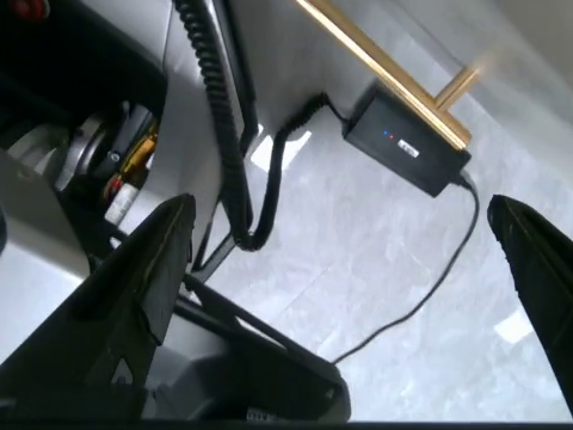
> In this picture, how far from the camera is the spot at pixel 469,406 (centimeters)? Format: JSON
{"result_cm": 105.7}
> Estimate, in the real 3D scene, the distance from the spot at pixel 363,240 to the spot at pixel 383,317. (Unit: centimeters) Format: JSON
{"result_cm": 23.1}
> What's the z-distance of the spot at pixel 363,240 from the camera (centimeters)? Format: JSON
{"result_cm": 76.4}
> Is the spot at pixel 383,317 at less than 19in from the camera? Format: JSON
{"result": false}
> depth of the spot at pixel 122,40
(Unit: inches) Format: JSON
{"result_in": 15.3}
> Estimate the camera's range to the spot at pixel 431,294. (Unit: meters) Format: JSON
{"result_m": 0.827}
